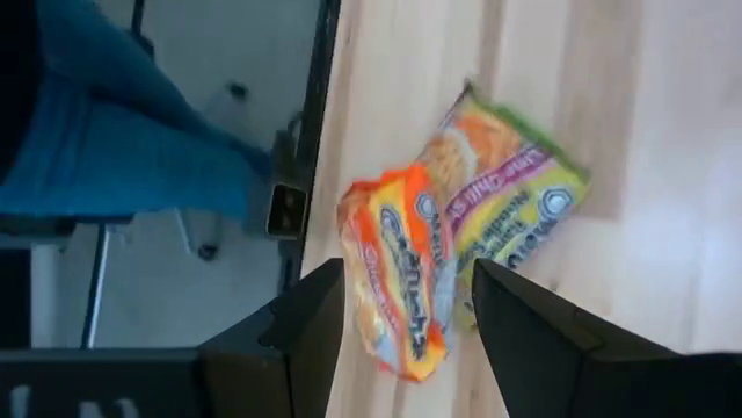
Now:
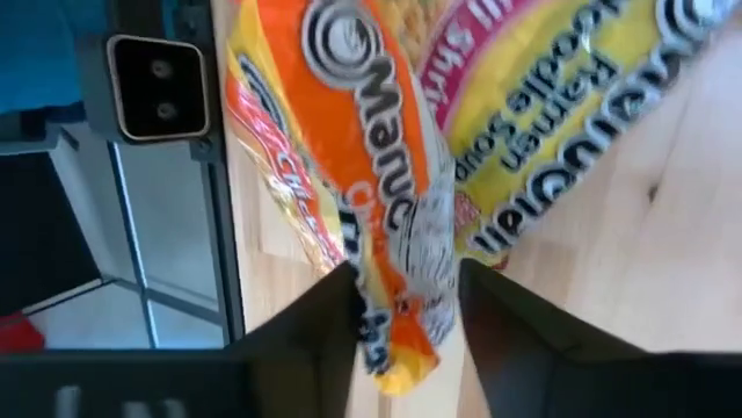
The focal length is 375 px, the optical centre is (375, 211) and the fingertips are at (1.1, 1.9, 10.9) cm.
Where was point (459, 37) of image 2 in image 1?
[459, 206]
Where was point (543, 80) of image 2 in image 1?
[495, 228]
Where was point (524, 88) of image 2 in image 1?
[488, 231]
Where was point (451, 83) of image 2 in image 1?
[455, 225]
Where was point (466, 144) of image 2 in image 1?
[461, 253]
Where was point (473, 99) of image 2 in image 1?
[465, 234]
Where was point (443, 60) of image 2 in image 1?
[451, 215]
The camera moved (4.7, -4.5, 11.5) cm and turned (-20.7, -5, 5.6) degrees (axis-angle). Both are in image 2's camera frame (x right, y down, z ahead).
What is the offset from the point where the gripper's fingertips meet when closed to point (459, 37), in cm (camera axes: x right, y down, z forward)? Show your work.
In image 1: (459, 206)
Lens distortion: small
With the camera's turn undone = (459, 206) rotated by (20.7, 5, -5.6) degrees = (495, 51)
Shift in x = 495 - 459 = 36 px
Pixels from centre = 495 - 375 = 120 px
Depth = (focal length * move right - pixels from centre * move ahead) / shift = (375 * 4.7 - 120 * 11.5) / 36 = (1762.5 - 1380) / 36 = 382.5 / 36 = 10.6 cm
Right of the camera = (x - centre x) * depth / focal length = (459 - 375) * 10.6 / 375 = 2.4 cm
Down from the camera = (y - centre y) * depth / focal length = (37 - 211) * 10.6 / 375 = -4.9 cm
From the fingertips = (right, down, depth) - fingertips = (2.4, -4.9, 10.6) - (1.1, 1.9, 10.9) = (1.3, -6.8, -0.3) cm
Would the fingertips close on that exact spot? no
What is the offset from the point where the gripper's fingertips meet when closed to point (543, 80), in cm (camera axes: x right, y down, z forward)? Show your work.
In image 1: (495, 228)
Lens distortion: small
With the camera's turn undone = (495, 228) rotated by (20.7, 5, -5.6) degrees = (535, 72)
Shift in x = 535 - 543 = -8 px, too small to triangulate
Depth ~ 10.0 cm
Right of the camera = (x - centre x) * depth / focal length = (543 - 375) * 10.0 / 375 = 4.5 cm
Down from the camera = (y - centre y) * depth / focal length = (80 - 211) * 10.0 / 375 = -3.5 cm
From the fingertips = (right, down, depth) - fingertips = (4.5, -3.5, 10.0) - (1.1, 1.9, 10.9) = (3.4, -5.4, -0.9) cm
Would the fingertips close on that exact spot? no
